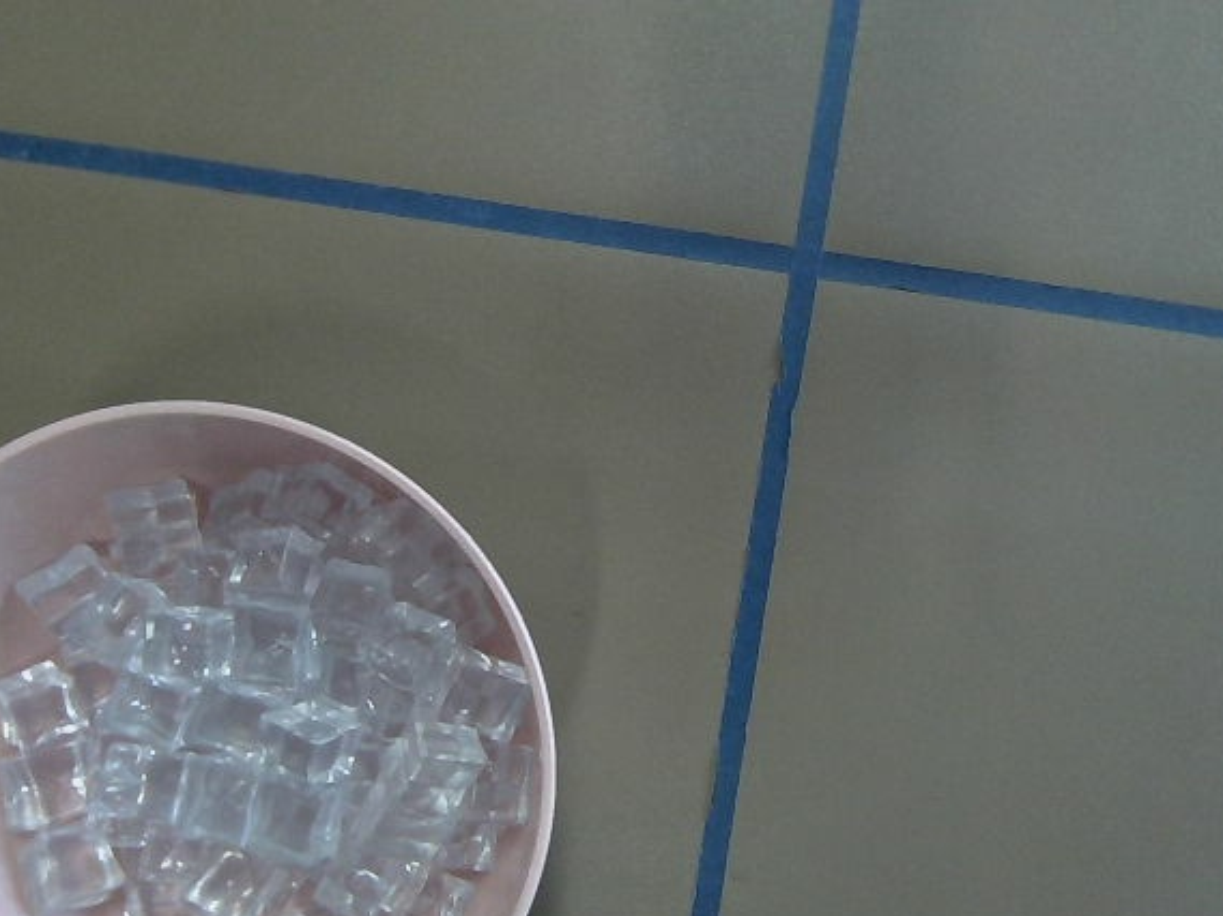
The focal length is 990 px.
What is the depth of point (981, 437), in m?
0.36
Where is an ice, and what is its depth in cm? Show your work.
Pixel: (37, 708)
Opposite edges: (23, 671), (51, 741)
Size in the image = √((51 − 23)² + (741 − 671)²) = 75 px
Actual size ≈ 2.4 cm
Depth = focal length × actual size / size in the image = 990 × 2.4 / 75 = 31.7 cm
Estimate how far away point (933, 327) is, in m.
0.36
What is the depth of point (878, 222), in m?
0.36
